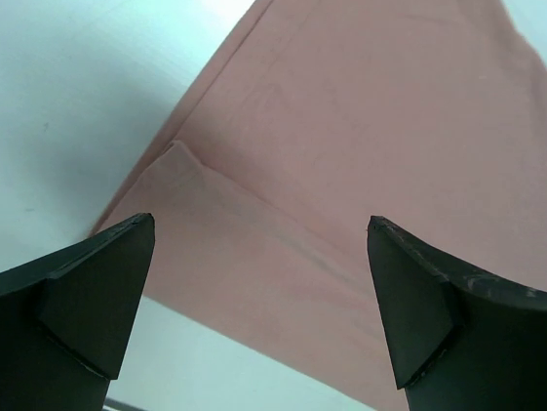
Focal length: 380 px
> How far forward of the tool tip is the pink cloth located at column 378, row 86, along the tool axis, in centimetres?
Roughly 16.0 cm ahead of the tips.
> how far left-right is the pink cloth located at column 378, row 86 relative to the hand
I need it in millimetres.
Around 85 mm to the right.
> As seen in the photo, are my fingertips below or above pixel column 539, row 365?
In the photo, the fingertips are above pixel column 539, row 365.
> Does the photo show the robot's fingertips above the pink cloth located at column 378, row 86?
No.
